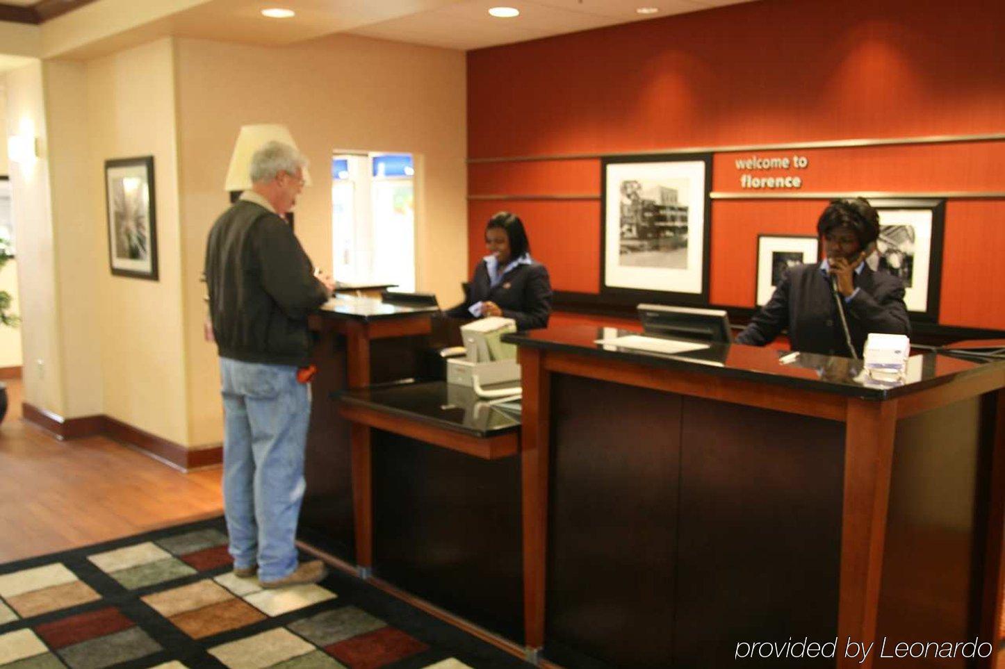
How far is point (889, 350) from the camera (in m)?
2.48
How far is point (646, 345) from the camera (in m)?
3.04
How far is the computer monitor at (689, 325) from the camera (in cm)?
327.7
